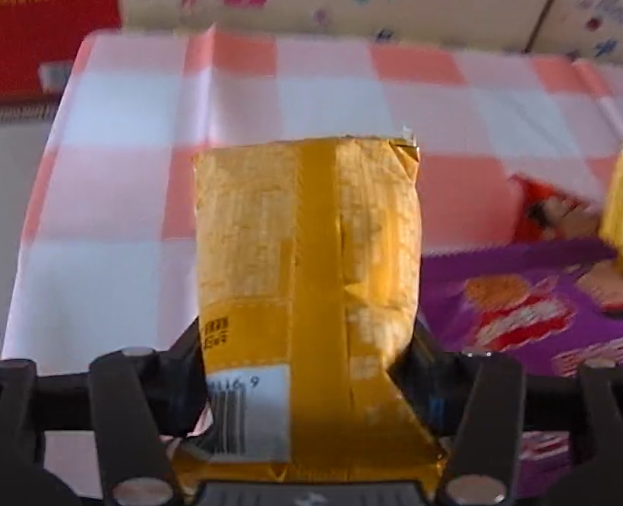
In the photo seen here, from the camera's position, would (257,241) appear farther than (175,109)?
No

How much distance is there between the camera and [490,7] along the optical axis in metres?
0.316

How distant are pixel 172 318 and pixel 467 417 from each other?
0.144 meters

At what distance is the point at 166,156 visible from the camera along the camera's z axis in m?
0.247

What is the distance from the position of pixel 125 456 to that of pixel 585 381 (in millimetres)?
72

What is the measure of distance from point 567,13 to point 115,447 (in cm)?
36.4

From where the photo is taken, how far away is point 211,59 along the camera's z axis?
0.938ft

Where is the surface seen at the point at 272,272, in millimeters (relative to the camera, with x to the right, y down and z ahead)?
(-8, 4, 119)

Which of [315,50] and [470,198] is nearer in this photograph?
[470,198]

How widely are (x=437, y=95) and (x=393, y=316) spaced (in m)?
0.217

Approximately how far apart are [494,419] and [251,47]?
272mm

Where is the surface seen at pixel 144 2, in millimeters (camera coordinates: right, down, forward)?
(-98, -145, 298)

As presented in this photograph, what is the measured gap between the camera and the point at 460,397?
10.1cm

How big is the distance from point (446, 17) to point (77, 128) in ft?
0.741

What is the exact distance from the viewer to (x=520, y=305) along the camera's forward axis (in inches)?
6.64

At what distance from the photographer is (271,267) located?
0.120 meters

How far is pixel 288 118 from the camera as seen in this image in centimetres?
27.2

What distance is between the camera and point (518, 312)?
16.6 cm

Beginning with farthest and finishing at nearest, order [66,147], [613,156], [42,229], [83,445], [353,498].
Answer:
[613,156]
[66,147]
[42,229]
[83,445]
[353,498]

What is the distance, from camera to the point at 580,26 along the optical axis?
0.330 m

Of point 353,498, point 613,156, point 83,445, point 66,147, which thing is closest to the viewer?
point 353,498

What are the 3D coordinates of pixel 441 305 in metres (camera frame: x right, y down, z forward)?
(0.041, 0.017, 0.176)

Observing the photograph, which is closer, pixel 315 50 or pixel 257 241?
pixel 257 241
